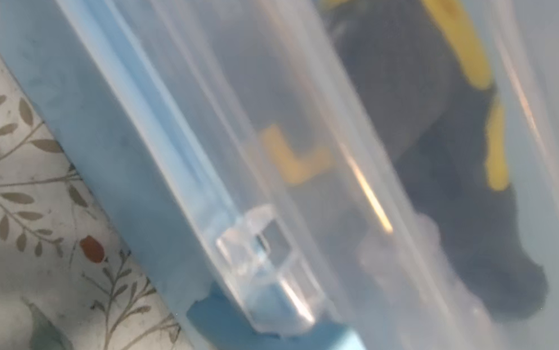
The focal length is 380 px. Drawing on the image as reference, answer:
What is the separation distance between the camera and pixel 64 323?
0.108 meters

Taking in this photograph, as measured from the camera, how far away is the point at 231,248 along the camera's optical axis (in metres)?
0.065

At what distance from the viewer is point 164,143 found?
0.061 m

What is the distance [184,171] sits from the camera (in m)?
0.062

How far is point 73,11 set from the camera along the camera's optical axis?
0.056 meters

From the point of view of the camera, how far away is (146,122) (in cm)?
6.0

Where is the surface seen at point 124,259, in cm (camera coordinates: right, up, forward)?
(-5.5, -2.8, 12.5)

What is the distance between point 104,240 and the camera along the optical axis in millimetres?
121

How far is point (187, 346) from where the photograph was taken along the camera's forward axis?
0.136 m

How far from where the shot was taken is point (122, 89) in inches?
2.31
